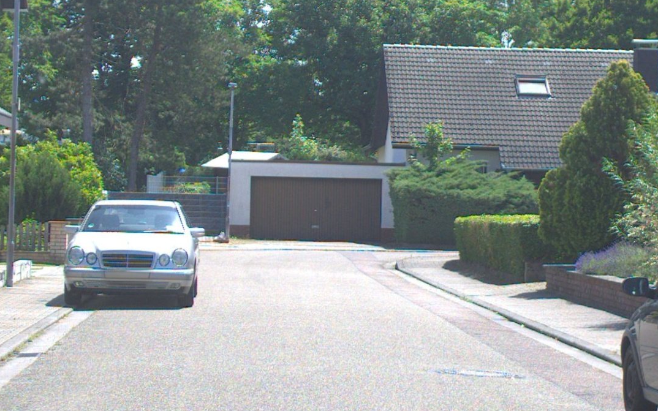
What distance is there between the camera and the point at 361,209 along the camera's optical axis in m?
71.4

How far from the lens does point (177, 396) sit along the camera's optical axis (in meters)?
15.3

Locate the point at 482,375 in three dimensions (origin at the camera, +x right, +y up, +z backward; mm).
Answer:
(1301, -1434, -17771)

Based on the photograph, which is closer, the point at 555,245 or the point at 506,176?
the point at 555,245

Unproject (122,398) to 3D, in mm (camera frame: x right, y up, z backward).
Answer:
(-1497, -1394, -15262)

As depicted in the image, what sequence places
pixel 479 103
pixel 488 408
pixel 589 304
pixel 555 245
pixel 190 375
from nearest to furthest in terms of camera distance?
pixel 488 408, pixel 190 375, pixel 589 304, pixel 555 245, pixel 479 103

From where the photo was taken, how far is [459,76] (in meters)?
73.8

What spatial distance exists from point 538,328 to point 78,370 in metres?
8.86

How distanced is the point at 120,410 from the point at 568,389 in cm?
419

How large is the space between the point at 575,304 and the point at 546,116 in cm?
4112

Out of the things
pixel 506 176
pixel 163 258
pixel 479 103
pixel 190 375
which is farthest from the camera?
pixel 479 103

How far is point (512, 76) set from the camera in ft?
242

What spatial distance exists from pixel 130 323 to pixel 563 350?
482 centimetres

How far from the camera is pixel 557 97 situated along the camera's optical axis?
72.6m

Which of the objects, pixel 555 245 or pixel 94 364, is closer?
pixel 94 364

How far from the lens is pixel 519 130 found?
7055 centimetres

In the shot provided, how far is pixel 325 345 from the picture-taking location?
20.6 meters

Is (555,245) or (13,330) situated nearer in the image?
(13,330)

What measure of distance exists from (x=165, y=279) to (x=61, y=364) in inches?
399

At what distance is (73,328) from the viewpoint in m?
22.2

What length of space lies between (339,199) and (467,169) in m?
6.48

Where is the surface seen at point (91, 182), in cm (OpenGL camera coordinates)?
(-572, 55, -5061)

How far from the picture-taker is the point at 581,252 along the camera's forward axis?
39.8 m
